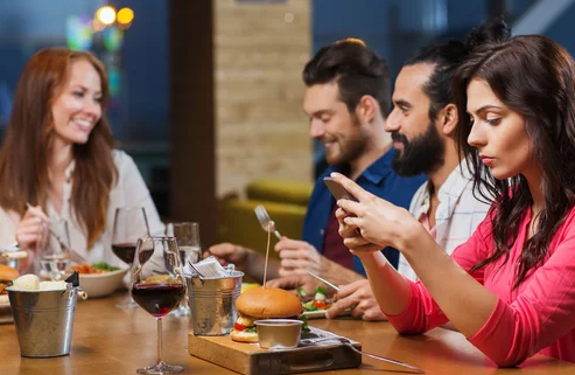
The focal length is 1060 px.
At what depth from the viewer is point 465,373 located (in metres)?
1.94

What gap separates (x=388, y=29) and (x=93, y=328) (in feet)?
31.1

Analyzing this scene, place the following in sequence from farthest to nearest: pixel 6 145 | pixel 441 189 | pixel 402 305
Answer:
1. pixel 6 145
2. pixel 441 189
3. pixel 402 305

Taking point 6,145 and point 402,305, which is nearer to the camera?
point 402,305

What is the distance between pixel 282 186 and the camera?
23.7ft

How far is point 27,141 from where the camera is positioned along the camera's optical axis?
3.88m

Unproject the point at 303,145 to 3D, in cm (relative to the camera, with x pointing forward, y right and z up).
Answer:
(800, 12, 32)

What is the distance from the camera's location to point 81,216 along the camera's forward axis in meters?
3.76

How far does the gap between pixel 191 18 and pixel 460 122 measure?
19.4 feet

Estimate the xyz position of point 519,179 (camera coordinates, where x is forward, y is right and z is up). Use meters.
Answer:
(2.36, 0.52, 0.02)

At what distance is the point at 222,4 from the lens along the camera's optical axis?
7.68 m

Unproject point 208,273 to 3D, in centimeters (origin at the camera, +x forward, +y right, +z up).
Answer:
(219, -16, -18)

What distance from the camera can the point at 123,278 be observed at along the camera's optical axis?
128 inches

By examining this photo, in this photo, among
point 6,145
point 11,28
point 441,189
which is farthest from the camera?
point 11,28

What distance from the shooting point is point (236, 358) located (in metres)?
1.94

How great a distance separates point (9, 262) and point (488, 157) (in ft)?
4.71

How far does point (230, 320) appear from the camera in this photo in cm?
216

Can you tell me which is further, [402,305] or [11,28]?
[11,28]

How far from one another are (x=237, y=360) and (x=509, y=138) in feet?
2.37

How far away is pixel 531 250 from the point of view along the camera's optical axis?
2.22 metres

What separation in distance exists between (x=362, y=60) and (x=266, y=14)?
3.76 m

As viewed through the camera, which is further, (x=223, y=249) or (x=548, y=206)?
(x=223, y=249)

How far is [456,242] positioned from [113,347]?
45.3 inches
